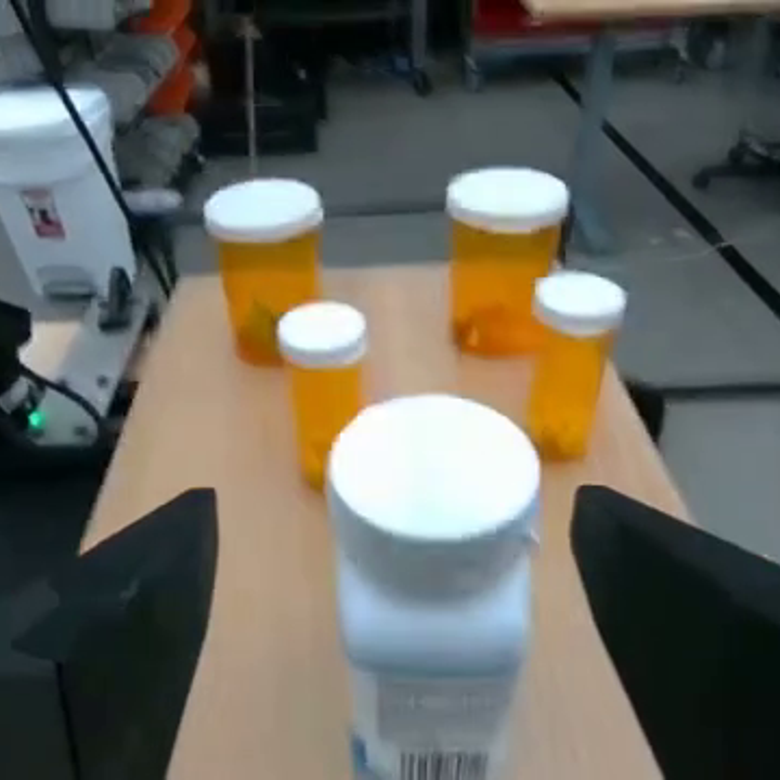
(1) Gripper pointing at the white cap near (503,198) with under 30 mm of offset from its axis? True or false?
Solution: False.
(2) From fingertips to the small orange bottle near (579,300), what's the distance?
Solution: Around 131 mm.
(3) How far must the jaws travel forward to reach the level of the white cap near (503,198)?
Solution: Around 171 mm.
